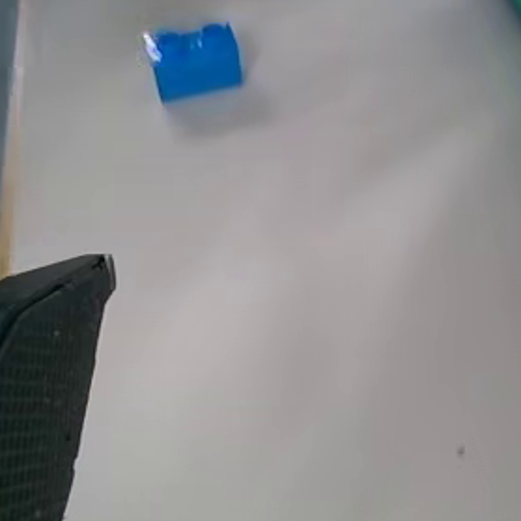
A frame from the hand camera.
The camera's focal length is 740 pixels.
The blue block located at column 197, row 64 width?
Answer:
about 0.033 meters
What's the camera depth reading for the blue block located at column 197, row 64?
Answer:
about 0.264 meters
